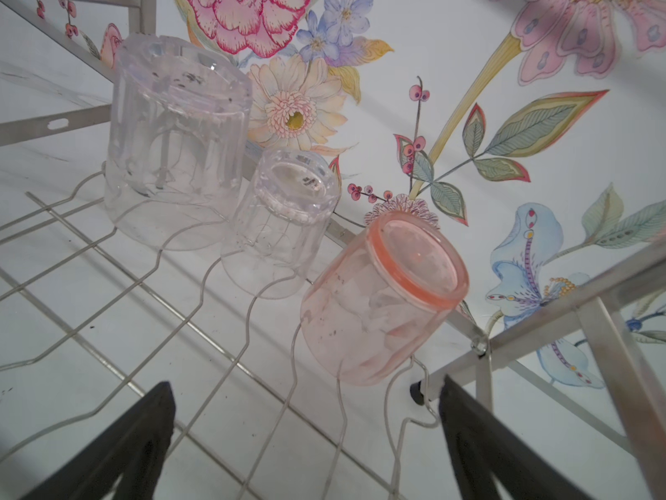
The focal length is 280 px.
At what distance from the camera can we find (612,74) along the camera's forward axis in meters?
0.238

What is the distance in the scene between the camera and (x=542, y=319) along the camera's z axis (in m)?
0.181

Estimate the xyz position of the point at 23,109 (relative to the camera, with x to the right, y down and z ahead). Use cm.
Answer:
(-29.9, -12.6, 23.3)

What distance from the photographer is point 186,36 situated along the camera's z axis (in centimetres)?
31.2

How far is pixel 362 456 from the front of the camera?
20.5 cm

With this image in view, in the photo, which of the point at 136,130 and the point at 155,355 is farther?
the point at 155,355

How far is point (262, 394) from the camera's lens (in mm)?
195

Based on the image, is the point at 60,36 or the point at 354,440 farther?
the point at 60,36

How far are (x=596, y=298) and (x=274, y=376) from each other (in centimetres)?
19.5

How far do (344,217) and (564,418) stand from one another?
1.017 ft

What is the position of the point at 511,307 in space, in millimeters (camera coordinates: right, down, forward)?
(216, 65, 373)

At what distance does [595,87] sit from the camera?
245 millimetres

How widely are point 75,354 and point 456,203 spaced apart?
0.354 m

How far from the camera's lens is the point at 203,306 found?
0.210 metres

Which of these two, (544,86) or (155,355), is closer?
(155,355)

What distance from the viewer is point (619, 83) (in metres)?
0.240

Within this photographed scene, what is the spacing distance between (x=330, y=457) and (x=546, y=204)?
29.5 centimetres
